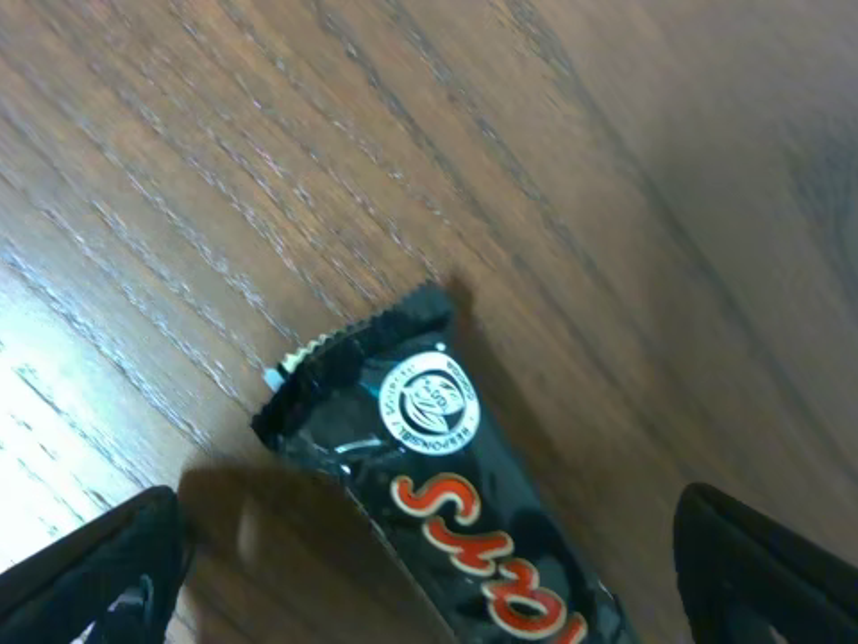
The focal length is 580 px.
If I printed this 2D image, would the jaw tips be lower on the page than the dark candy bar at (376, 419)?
Yes.
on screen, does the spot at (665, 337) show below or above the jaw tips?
Above.
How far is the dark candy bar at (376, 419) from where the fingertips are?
0.022 meters.
